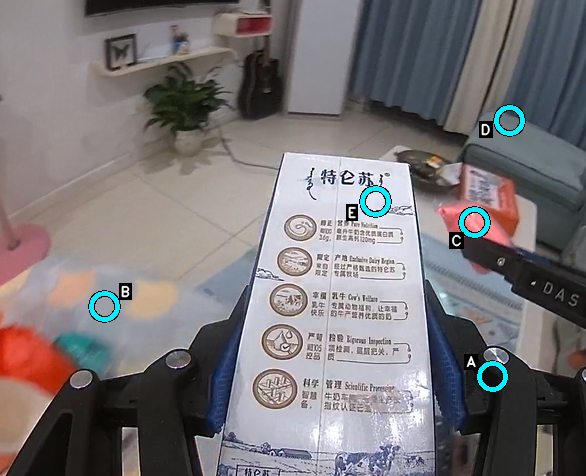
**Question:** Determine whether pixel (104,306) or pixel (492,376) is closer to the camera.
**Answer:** pixel (492,376)

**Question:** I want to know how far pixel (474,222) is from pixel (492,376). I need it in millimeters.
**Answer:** 174 mm

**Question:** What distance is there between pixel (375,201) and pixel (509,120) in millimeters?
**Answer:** 2488 mm

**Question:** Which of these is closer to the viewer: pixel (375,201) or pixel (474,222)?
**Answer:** pixel (375,201)

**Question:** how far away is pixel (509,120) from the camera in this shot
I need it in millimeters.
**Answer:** 1970 mm

